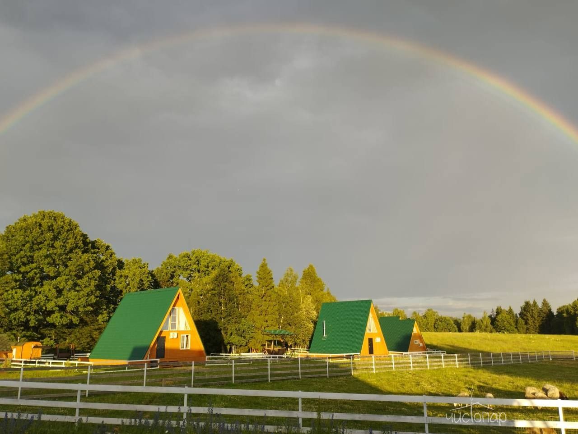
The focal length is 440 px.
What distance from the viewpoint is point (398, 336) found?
2105 inches

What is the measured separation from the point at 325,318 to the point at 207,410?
4093 centimetres

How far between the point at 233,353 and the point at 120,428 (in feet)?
169

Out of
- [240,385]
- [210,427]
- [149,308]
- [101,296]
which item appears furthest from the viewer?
[101,296]

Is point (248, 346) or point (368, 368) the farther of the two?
point (248, 346)

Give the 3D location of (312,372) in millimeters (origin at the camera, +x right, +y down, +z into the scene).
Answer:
(1524, 10210, 28922)

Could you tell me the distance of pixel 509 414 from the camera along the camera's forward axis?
15203 mm

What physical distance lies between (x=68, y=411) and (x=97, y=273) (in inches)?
1761

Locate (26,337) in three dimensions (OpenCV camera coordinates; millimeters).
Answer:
(-30926, 14224, 52062)

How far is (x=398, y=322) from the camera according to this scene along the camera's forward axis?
5525cm

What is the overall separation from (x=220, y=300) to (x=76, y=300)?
1745 centimetres

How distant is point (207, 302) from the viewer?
58.6 metres

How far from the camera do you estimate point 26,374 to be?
3080 centimetres

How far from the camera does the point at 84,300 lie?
54188mm

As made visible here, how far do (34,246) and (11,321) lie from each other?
9003 mm

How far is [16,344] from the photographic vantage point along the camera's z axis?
1896 inches

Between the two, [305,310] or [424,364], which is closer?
[424,364]

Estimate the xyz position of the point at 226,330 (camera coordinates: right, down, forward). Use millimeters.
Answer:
(-8260, 14969, 58281)

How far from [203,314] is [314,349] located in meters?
18.2

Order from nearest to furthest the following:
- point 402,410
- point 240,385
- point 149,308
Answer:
1. point 402,410
2. point 240,385
3. point 149,308

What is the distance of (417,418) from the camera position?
29.2ft

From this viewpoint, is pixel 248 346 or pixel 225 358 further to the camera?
pixel 248 346

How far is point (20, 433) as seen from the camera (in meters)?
7.62
